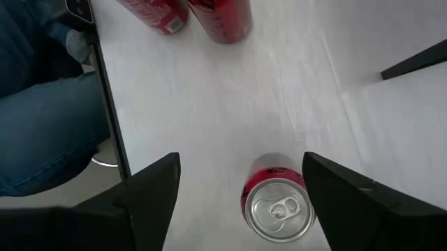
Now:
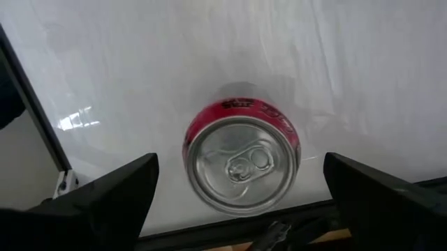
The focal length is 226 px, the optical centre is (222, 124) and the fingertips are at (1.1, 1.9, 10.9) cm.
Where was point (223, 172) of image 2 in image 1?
[268, 212]
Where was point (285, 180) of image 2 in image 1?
[307, 221]
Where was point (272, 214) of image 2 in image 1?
out of view
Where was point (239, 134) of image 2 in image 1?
[278, 189]
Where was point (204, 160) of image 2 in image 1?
[256, 204]
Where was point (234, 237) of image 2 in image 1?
out of view
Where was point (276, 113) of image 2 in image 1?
[300, 177]
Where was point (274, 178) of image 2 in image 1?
[300, 218]
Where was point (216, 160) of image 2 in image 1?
[264, 205]
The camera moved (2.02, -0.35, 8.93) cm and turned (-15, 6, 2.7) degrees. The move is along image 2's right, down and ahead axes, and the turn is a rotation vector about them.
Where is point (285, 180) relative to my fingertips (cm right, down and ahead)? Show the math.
Match in image 1: (307, 221)
Lens distortion: small
With the camera's turn undone = (307, 221) rotated by (15, -6, -2.7) degrees = (279, 152)
Shift in y = 152 - 180 = -28 px
Pixels from centre = 152 - 124 = 28 px
Depth = (focal length * move down - pixels from centre * move ahead) / shift = (226 * (-0.35) - 28 * 8.93) / (-28) = (-79.1 - 250.04) / (-28) = -329.14 / (-28) = 11.8 cm
Right of the camera = (x - centre x) * depth / focal length = (285 - 222) * 11.8 / 226 = 3.3 cm
Down from the camera = (y - centre y) * depth / focal length = (180 - 124) * 11.8 / 226 = 2.9 cm
From the fingertips = (right, down, depth) - fingertips = (3.3, 2.9, 11.8) - (1.1, 1.9, 10.9) = (2.2, 1.0, 0.9) cm
Between the fingers? maybe
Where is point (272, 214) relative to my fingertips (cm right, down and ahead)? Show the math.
Match in image 1: out of view, so can't triangulate
Estimated depth ≈ 25.8 cm
Right of the camera = (x - centre x) * depth / focal length = (272 - 222) * 25.8 / 226 = 5.7 cm
Down from the camera = (y - centre y) * depth / focal length = (214 - 124) * 25.8 / 226 = 10.3 cm
From the fingertips = (right, down, depth) - fingertips = (5.7, 10.3, 25.8) - (1.1, 1.9, 10.9) = (4.6, 8.4, 14.9) cm
Between the fingers? no
